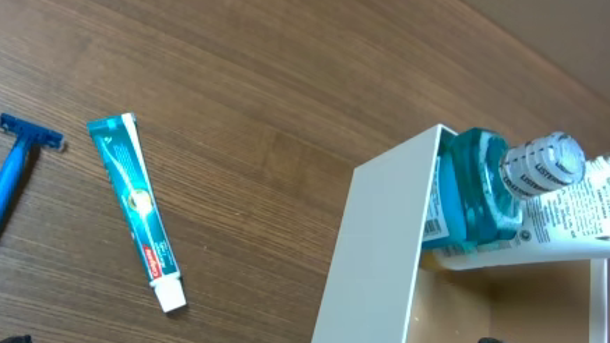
(1) What is the depth value of point x=205, y=342 in centimetres? Don't use digits.
Solution: Thirty centimetres
(2) How far would I have to move to get from point x=508, y=292 to point x=529, y=35 in a straight line in centimetres? Don't use digits.
Solution: Thirty-four centimetres
(3) What's the depth to point x=246, y=92 in centimetres? Don't use digits.
Solution: Thirty-nine centimetres
(4) I need the depth offset of point x=232, y=176 relative to point x=203, y=339, please. [centimetres] Don't use digits.
Solution: Five centimetres
